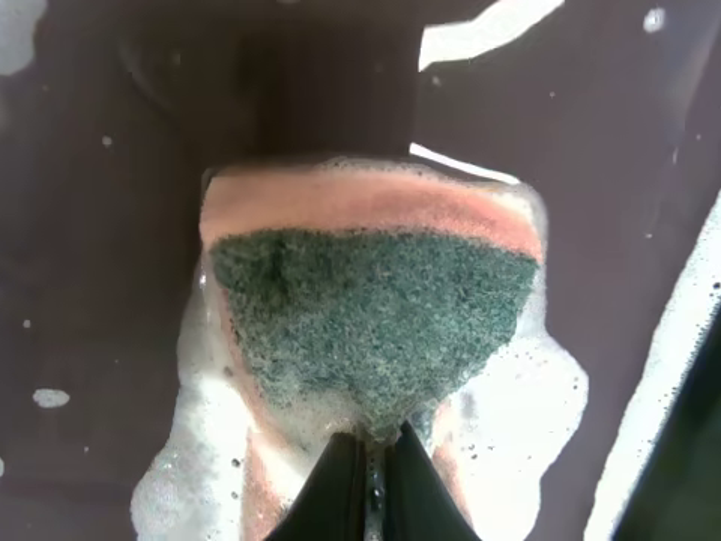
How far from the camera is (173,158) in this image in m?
0.085

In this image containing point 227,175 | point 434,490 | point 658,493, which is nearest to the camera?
point 434,490

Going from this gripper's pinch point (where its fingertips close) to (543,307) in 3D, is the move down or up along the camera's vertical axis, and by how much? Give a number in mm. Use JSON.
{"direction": "up", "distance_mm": 27}

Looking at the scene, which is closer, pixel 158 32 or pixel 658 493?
pixel 158 32

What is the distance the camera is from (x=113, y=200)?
88mm

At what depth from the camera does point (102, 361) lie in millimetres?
98

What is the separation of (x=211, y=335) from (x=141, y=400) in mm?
23

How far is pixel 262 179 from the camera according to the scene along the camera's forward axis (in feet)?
0.276

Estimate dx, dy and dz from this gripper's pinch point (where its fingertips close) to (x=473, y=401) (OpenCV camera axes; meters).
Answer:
(0.022, -0.006, 0.007)

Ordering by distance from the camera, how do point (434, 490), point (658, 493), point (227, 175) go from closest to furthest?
point (434, 490) → point (227, 175) → point (658, 493)

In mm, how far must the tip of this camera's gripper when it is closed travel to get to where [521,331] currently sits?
38

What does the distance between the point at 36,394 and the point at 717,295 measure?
0.142 m

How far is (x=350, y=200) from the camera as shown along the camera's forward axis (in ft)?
0.263

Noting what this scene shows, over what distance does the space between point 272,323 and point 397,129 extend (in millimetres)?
39

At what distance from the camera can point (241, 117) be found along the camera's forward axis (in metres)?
0.083

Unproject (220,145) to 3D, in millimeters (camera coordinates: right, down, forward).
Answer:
(-24, -22, 85)

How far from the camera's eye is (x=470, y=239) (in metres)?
0.079

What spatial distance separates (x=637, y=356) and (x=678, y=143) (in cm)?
4.5

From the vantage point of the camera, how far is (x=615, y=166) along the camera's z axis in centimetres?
8.9

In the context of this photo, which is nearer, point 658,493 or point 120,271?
point 120,271

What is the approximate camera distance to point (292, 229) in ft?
0.255

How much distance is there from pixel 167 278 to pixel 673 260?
0.328 ft

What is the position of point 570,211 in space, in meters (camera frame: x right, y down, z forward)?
(0.039, -0.011, 0.091)

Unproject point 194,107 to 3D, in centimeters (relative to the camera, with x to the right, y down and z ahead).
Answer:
(-2.8, -2.7, 8.3)

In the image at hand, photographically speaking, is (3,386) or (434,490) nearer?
(434,490)

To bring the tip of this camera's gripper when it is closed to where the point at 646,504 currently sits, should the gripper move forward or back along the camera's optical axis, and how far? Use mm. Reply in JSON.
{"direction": "forward", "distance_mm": 21}
